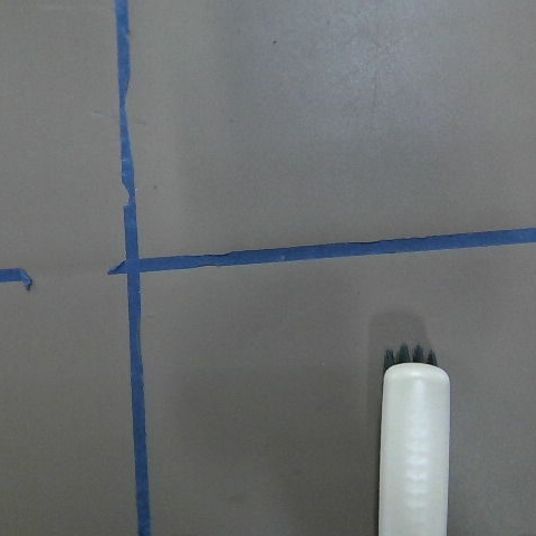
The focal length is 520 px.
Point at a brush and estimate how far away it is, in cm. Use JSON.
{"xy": [415, 388], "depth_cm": 30.5}
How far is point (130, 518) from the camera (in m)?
0.38
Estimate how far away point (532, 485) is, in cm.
34.8
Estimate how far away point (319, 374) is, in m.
0.37
